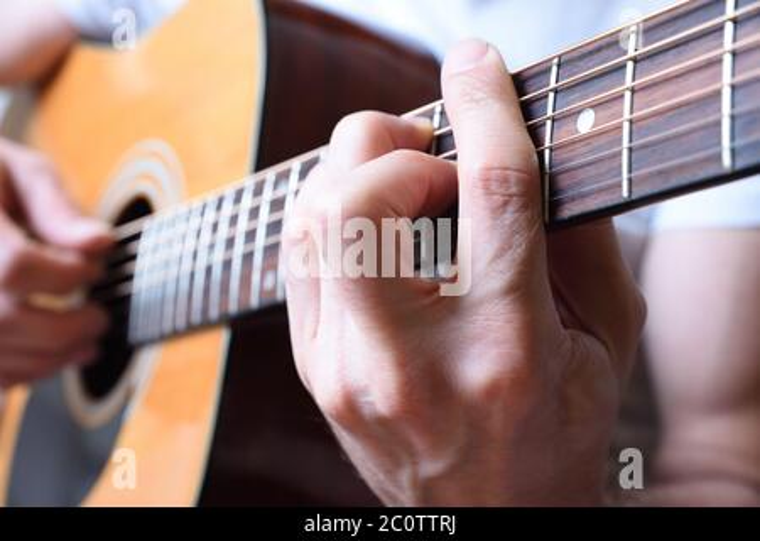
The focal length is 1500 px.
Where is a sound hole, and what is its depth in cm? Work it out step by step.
Position in the image: (117, 313)
Edges: (98, 399), (135, 200)
Size in the image = √((135 - 98)² + (399 - 200)²) = 202 px
Real size ≈ 9.1 cm
Distance from the camera = focal length × real size / size in the image = 1500 × 9.1 / 202 = 67.6 cm
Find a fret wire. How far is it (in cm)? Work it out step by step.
Position in the image: (629, 112)
Edges: (624, 198), (632, 26)
Size in the image = √((632 - 624)² + (198 - 26)²) = 172 px
Real size ≈ 4.6 cm
Distance from the camera = focal length × real size / size in the image = 1500 × 4.6 / 172 = 40.1 cm
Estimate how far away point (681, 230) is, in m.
0.514
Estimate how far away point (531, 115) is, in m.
0.428
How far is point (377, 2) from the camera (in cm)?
61.3
